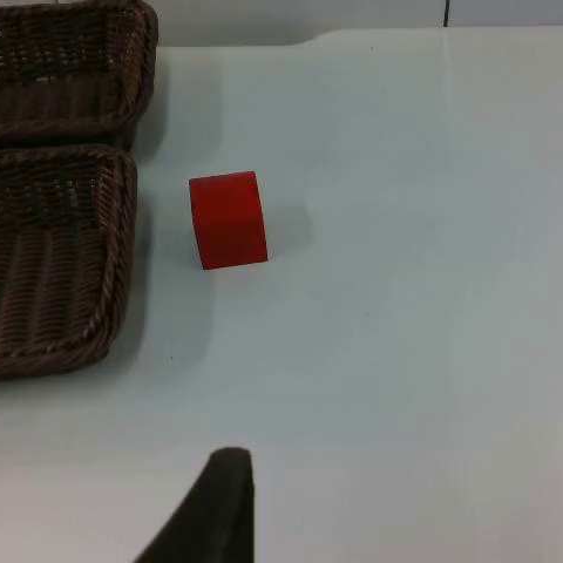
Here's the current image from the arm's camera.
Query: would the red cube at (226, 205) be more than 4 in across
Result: nope
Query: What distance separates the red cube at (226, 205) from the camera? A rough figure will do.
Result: 0.50 m
